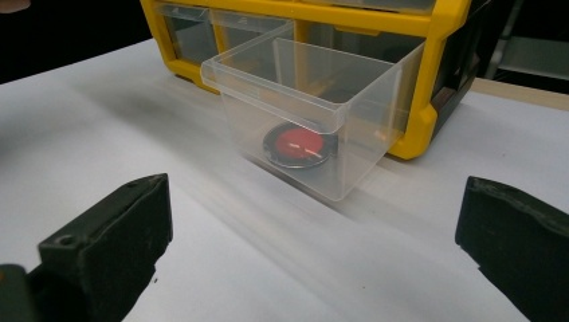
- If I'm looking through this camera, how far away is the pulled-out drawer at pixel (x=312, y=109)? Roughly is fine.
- 160 millimetres.
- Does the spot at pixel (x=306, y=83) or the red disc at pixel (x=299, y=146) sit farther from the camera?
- The spot at pixel (x=306, y=83).
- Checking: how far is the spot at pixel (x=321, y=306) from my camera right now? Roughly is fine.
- 172 millimetres.
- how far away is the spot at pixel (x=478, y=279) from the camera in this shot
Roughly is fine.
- 176 millimetres.
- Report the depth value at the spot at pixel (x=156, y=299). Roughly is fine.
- 184 millimetres.
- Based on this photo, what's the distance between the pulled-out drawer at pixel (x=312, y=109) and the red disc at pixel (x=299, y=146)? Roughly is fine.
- 50 millimetres.
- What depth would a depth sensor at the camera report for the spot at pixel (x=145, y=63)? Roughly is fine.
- 511 millimetres.
